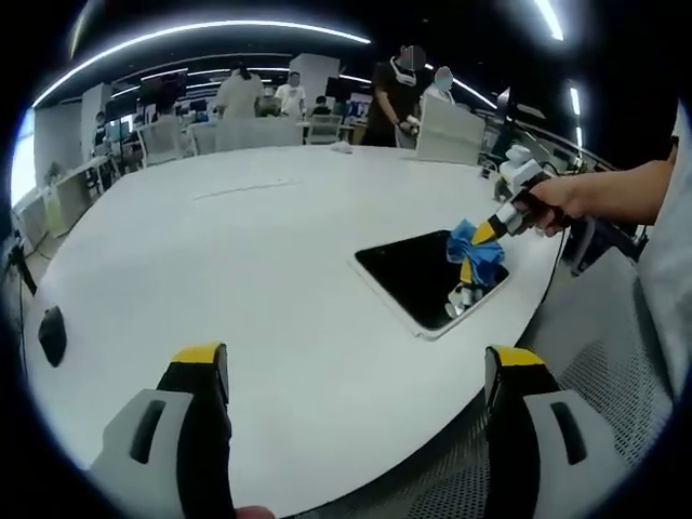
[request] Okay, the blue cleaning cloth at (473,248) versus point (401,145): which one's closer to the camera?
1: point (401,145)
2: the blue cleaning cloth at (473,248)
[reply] 2: the blue cleaning cloth at (473,248)
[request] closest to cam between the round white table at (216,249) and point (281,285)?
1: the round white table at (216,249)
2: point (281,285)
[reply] 2: point (281,285)
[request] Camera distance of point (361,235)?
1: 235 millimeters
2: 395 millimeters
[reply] 2: 395 millimeters
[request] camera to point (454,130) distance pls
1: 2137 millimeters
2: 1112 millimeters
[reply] 2: 1112 millimeters
